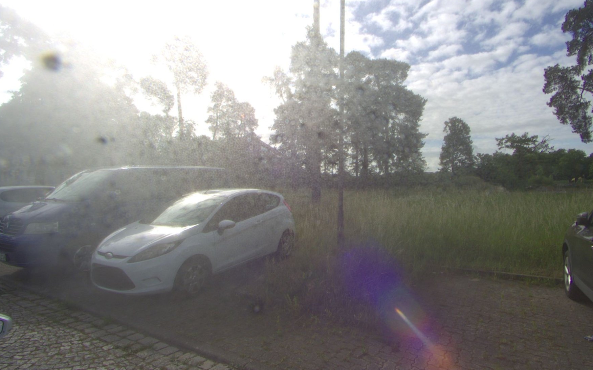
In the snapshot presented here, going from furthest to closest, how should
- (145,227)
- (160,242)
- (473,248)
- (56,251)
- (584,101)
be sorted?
(584,101), (473,248), (56,251), (145,227), (160,242)

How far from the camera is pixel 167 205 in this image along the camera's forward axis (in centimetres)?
608

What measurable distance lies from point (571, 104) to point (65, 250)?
1912 inches

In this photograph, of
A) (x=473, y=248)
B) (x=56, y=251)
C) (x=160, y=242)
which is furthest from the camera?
(x=473, y=248)

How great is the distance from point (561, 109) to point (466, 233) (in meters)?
40.6

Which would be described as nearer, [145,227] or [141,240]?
[141,240]

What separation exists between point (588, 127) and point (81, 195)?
4719 cm

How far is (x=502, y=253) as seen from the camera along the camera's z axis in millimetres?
6152

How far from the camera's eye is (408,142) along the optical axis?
1789 inches

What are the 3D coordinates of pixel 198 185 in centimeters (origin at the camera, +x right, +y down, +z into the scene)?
(-236, 1, 812)

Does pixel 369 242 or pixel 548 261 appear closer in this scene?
pixel 369 242

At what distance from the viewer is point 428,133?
4508cm

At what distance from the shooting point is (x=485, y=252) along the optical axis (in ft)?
20.3

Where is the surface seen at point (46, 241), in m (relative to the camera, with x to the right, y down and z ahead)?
(-4.01, 0.88, 5.44)

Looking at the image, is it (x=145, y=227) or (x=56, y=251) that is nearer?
(x=145, y=227)

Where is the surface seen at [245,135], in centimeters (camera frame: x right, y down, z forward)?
(-926, -877, 6166)

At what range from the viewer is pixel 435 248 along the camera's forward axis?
21.8ft

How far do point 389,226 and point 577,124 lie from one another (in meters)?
43.4

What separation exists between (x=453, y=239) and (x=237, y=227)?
4455 millimetres

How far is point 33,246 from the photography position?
5352mm

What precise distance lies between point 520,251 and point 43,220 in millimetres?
8296

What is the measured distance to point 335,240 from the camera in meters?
6.04

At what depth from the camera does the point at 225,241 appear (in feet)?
17.3
